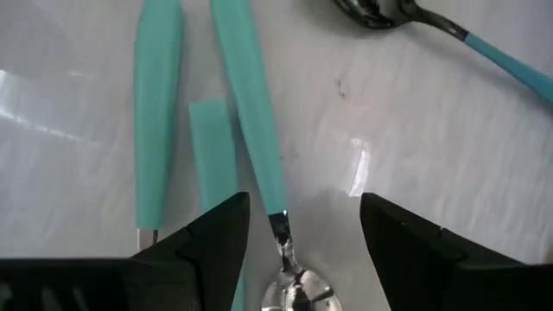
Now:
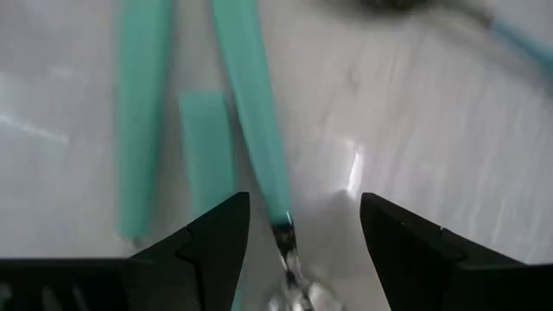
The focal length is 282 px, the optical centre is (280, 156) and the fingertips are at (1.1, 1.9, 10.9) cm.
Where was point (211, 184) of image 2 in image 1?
[217, 183]
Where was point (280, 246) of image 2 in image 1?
[277, 236]
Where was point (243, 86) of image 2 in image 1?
[245, 95]
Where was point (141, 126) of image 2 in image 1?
[154, 133]
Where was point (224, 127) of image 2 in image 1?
[227, 132]
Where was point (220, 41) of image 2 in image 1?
[224, 55]
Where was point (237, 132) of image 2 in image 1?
[239, 136]
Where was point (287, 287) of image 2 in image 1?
[286, 273]
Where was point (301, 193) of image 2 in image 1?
[298, 190]
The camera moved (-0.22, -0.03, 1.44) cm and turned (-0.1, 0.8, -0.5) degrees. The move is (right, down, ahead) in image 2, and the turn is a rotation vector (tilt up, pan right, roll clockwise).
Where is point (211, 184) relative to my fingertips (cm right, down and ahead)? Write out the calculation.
In image 1: (217, 183)
Lens distortion: small
Corrected for the turn = (217, 183) rotated by (0.1, -0.8, 0.5) degrees = (213, 182)
Shift in x = 213 − 211 = 2 px, too small to triangulate
Depth ≈ 11.5 cm
Right of the camera = (x − centre x) × depth / focal length = (211 − 280) × 11.5 / 282 = -2.8 cm
Down from the camera = (y − centre y) × depth / focal length = (184 − 156) × 11.5 / 282 = 1.1 cm
From the fingertips = (right, down, depth) − fingertips = (-2.8, 1.1, 11.5) − (1.1, 1.9, 10.9) = (-3.9, -0.8, 0.6) cm
If I closed now, would that point be between the fingertips? maybe
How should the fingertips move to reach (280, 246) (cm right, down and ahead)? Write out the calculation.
In image 1: (277, 236)
Lens distortion: small
Corrected for the turn = (277, 236) rotated by (0.1, -0.8, 0.5) degrees = (272, 235)
Shift in y = 235 − 246 = -11 px
Pixels from centre = 235 − 156 = 79 px
Depth = (focal length × move down − pixels from centre × move ahead) / shift = (282 × (-0.03) − 79 × 1.44) / (-11) = (-8.46 − 113.76) / (-11) = -122.22 / (-11) = 11.1 cm
Right of the camera = (x − centre x) × depth / focal length = (280 − 280) × 11.1 / 282 = 0.0 cm
Down from the camera = (y − centre y) × depth / focal length = (246 − 156) × 11.1 / 282 = 3.5 cm
From the fingertips = (right, down, depth) − fingertips = (0.0, 3.5, 11.1) − (1.1, 1.9, 10.9) = (-1.1, 1.6, 0.2) cm
If I closed now, would that point be between the fingertips? maybe
